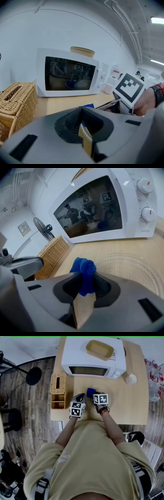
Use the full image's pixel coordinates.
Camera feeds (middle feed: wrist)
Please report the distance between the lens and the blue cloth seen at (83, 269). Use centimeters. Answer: 10.5 centimeters
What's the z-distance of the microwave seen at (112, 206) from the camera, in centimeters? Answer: 9.1 centimeters
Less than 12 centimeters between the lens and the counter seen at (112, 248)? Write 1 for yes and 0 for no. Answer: 0
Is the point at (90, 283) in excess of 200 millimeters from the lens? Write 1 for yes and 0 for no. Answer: 0
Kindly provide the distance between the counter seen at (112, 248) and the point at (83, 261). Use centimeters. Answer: 12.1 centimeters
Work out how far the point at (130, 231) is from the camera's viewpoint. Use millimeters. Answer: 106 millimeters
